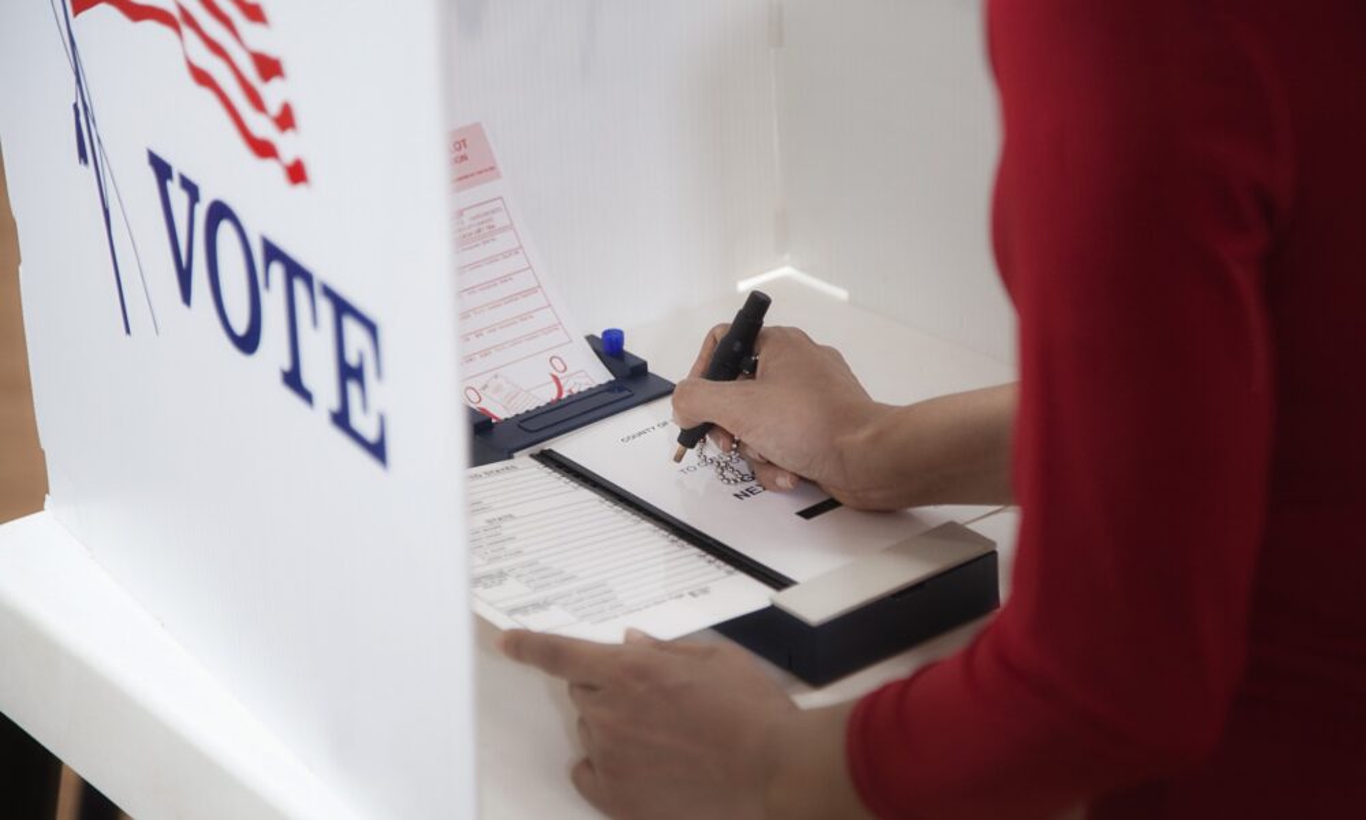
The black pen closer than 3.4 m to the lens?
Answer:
yep
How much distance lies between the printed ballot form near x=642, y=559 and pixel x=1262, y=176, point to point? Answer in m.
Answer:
0.53 m
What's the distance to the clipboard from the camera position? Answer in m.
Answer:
1.41 m
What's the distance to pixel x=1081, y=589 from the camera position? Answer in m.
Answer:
1.08 m
